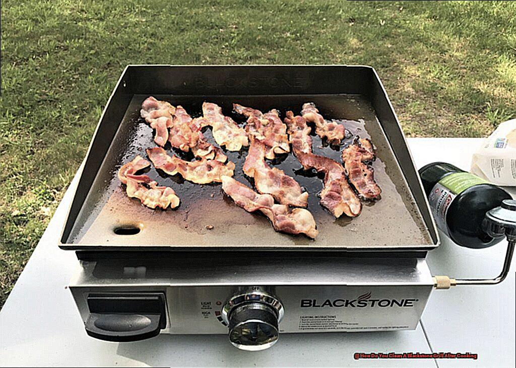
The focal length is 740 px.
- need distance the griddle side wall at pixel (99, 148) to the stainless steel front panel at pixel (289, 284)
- Around 371 millimetres.
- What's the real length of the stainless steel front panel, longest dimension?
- Around 409 millimetres.
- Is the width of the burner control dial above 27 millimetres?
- Yep.
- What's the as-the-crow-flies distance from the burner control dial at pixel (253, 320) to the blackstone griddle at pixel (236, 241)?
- Around 124 millimetres.
